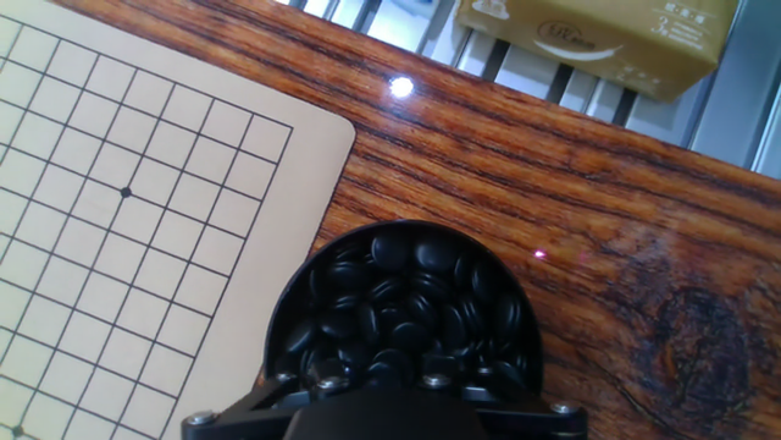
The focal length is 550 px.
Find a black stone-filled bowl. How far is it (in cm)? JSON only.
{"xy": [405, 289], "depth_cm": 26.3}
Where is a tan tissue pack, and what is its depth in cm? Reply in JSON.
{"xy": [647, 43], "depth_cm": 27.4}
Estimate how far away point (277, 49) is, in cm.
31.9
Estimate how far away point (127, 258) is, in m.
0.301
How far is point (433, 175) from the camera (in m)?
0.312
